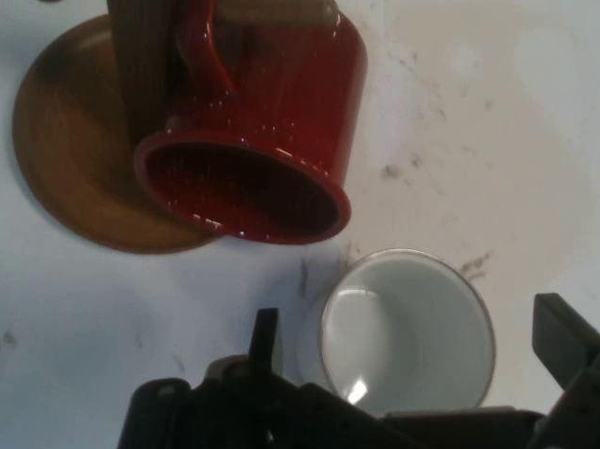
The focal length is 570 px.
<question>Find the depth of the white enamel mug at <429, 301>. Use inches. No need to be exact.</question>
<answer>12</answer>
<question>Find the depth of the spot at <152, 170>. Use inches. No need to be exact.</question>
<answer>10</answer>
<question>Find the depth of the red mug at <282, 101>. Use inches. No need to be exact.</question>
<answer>9</answer>
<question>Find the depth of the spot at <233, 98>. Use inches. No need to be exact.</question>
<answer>9</answer>
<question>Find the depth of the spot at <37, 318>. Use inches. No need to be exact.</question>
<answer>12</answer>
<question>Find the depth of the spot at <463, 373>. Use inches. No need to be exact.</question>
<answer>11</answer>
